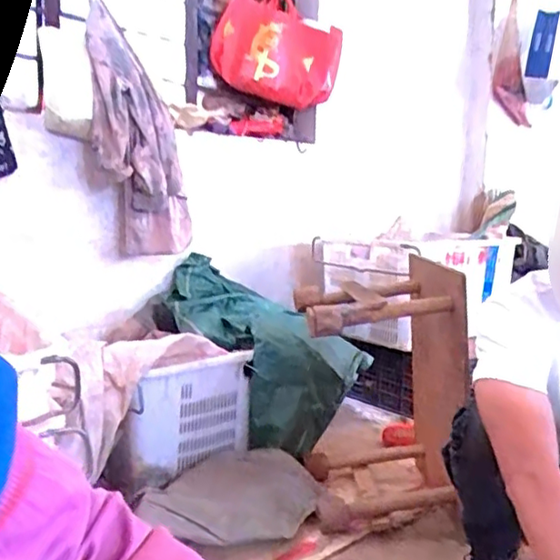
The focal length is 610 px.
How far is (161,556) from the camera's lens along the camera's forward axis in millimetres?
332

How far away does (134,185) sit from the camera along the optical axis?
1.56 metres

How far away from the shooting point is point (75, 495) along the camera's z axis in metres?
0.33

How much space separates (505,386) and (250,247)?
1218mm

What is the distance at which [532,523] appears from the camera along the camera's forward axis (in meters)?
0.77

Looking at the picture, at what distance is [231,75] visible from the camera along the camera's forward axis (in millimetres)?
1835

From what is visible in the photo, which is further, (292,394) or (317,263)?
(317,263)

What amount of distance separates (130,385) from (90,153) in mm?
585

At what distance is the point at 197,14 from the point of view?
1.72m

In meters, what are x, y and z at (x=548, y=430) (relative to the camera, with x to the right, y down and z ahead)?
(0.369, 0.207, 0.832)

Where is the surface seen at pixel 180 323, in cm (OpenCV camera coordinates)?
(-25.7, 11.2, 159.6)

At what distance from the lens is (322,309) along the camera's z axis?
1.24 m

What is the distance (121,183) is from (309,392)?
71.1 centimetres

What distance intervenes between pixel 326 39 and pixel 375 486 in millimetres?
1282

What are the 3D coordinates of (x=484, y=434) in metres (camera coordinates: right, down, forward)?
(0.300, 0.227, 0.894)

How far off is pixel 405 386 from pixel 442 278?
2.165 feet

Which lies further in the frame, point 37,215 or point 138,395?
point 37,215

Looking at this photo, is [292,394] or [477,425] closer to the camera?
[477,425]

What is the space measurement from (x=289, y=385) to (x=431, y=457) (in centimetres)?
46.0

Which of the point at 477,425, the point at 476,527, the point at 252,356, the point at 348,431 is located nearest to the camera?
the point at 477,425

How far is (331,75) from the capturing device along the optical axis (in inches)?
76.06

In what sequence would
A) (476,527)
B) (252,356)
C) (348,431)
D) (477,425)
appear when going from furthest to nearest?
(348,431)
(252,356)
(476,527)
(477,425)

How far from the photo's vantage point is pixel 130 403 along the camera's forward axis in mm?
1302
